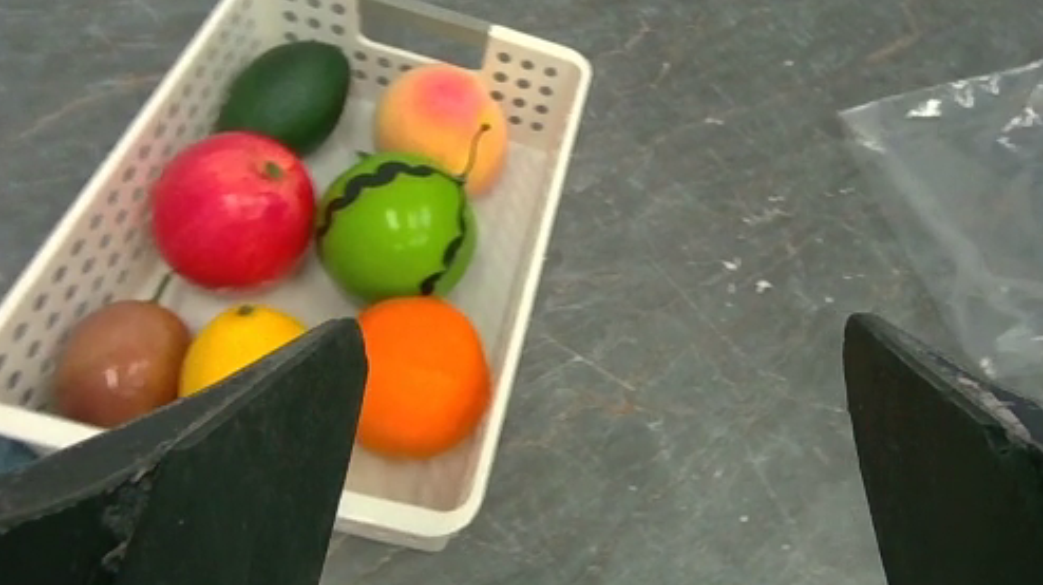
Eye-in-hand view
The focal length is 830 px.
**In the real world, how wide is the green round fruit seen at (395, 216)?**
7.7 cm.

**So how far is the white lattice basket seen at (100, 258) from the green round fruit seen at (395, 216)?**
13.9 cm.

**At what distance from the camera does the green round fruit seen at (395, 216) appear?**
40.2 cm.

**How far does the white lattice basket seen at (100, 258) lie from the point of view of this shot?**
38.6 cm.

